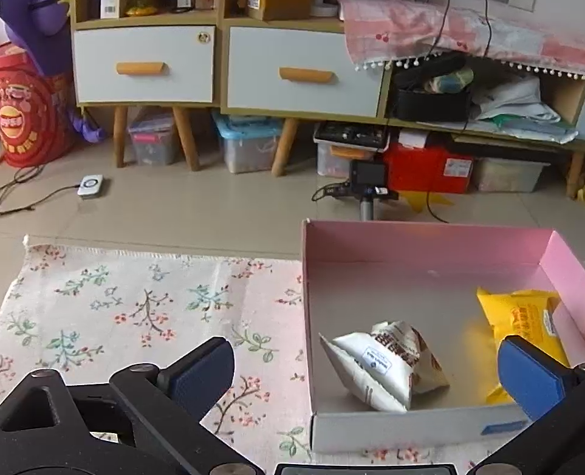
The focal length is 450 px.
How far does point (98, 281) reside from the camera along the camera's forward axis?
0.381 m

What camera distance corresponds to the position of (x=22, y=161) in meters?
1.172

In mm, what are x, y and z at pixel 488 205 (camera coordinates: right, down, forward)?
(521, -88, 1135)

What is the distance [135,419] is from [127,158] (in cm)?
123.8

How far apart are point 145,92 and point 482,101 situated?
2.778 feet

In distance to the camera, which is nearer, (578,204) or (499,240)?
(499,240)

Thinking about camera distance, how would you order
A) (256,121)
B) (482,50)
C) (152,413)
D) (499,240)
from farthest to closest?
1. (256,121)
2. (482,50)
3. (499,240)
4. (152,413)

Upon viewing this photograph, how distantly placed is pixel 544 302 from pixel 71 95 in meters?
1.313

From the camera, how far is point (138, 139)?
3.779ft

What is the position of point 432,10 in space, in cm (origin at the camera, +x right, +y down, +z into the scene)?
(32.4, -55.9, 97.4)

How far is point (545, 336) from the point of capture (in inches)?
11.09

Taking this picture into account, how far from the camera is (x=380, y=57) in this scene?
96.2 centimetres

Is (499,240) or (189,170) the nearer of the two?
(499,240)

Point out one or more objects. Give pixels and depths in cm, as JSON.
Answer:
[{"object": "flowered cloth", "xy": [124, 311], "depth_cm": 35.7}, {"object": "pink box", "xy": [426, 242], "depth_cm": 40.3}, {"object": "white snack bag", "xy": [388, 362], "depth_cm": 26.9}, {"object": "yellow snack packet", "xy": [525, 321], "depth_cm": 29.4}]

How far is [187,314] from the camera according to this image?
0.358 metres

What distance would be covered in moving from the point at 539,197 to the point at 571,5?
625mm

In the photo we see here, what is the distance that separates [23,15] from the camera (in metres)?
0.908

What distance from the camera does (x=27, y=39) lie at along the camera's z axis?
94.5cm
